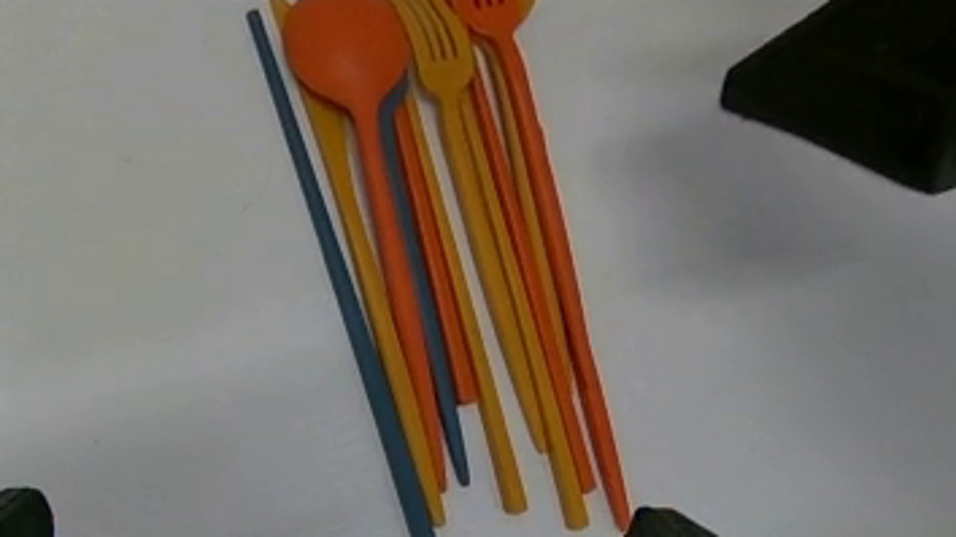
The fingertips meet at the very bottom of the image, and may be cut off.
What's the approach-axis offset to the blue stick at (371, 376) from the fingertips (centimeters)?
15.1 cm.
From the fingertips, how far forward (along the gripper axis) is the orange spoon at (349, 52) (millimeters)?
226 mm.
